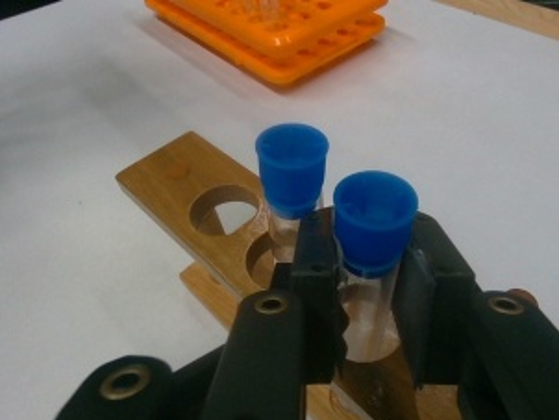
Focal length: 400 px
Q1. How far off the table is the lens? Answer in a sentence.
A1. It's 18.6 centimetres up.

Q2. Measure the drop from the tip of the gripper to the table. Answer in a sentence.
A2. I'd estimate 9.2 centimetres.

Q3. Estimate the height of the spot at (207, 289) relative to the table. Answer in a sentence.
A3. It's 1.5 centimetres up.

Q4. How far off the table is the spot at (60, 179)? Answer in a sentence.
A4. It's 0.0 centimetres up.

